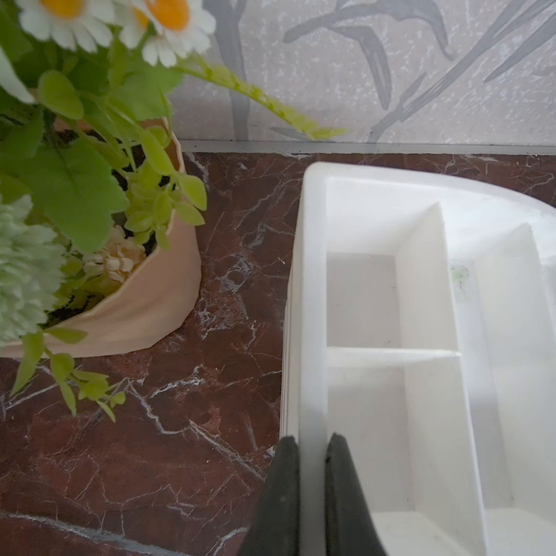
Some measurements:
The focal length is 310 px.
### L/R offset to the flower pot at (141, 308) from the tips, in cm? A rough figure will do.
12 cm to the left

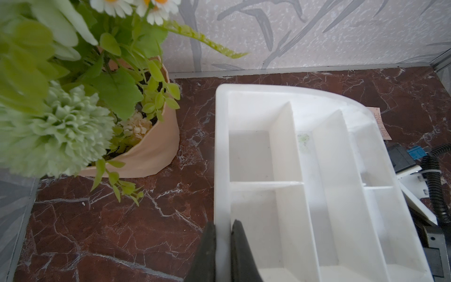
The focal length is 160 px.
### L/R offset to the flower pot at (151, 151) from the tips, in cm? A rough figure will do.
10 cm to the left

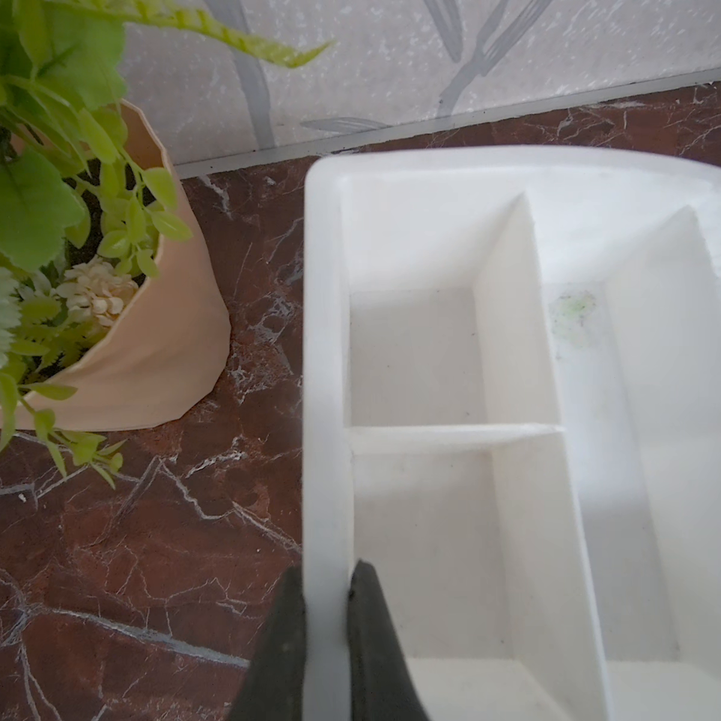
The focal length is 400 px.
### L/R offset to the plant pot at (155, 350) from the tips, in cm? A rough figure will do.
10 cm to the left

